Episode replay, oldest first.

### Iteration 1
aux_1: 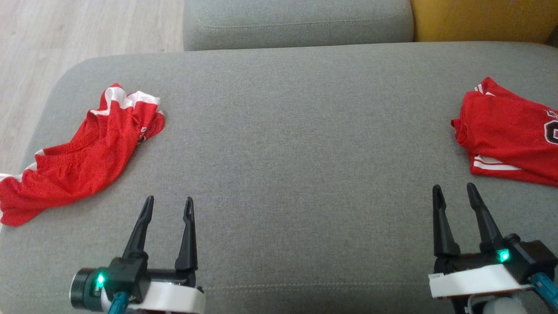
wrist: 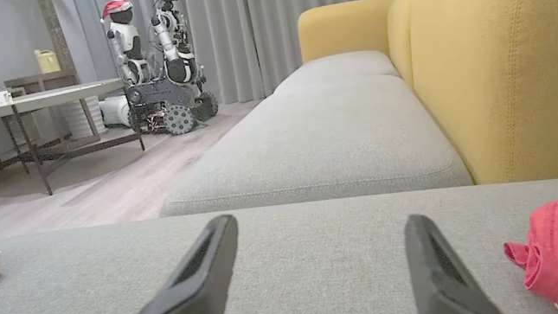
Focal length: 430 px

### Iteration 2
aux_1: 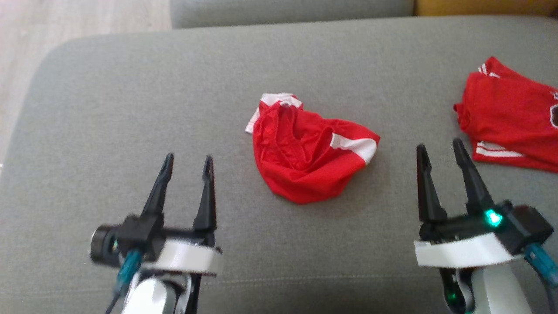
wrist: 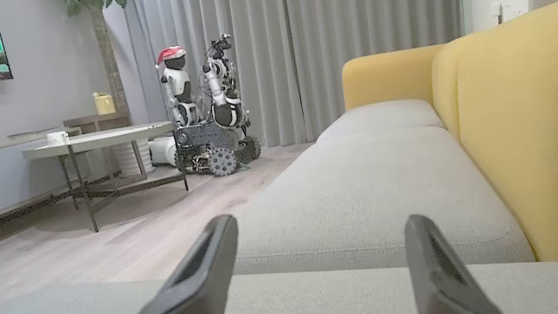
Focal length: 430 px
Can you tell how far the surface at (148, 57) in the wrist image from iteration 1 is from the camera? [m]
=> That's 3.91 metres.
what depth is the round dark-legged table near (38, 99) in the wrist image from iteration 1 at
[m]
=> Somewhere near 2.16 metres.
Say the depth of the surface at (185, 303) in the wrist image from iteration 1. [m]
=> Its depth is about 0.08 metres.
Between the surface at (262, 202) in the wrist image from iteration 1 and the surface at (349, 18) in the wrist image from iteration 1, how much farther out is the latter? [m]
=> Around 2.12 metres, I think.
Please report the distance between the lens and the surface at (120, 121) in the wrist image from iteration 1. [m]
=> Around 3.66 metres.
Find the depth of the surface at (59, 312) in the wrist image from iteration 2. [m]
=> It's roughly 0.54 metres from the lens.
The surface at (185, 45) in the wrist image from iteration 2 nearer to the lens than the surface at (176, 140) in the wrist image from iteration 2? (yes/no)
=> no
